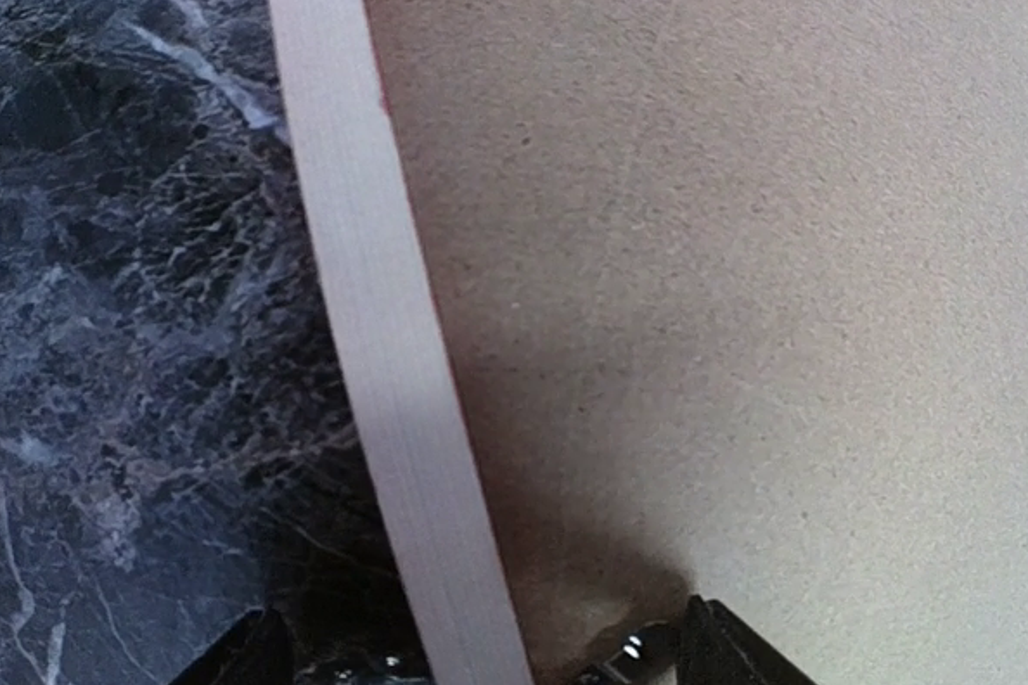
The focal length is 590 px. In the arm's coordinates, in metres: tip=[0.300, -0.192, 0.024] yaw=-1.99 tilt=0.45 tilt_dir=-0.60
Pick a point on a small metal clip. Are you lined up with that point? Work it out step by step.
Small metal clip: pixel (649, 652)
Spot straight below the gripper: (480, 618)
Error right in the image ≈ 0.034 m
Error up in the image ≈ -0.011 m
Image right, in the arm's axes = (cos(yaw), sin(yaw)) = (cos(-1.99), sin(-1.99)) = (-0.407, -0.913)
Image up, in the arm's axes = (-sin(yaw), cos(yaw)) = (0.913, -0.407)
Move = error right × image right + error up × image up = 0.034 × (-0.407, -0.913) + (-0.011) × (0.913, -0.407) = (-0.024, -0.027) m
Target = tip + move = (0.300, -0.192) + (-0.024, -0.027) = (0.276, -0.219) m
Length of the move = √((-0.024)² + (-0.027)²) = 0.036 m
Lined up (within 0.02 m)? 0.036 ≥ 0.02, so no
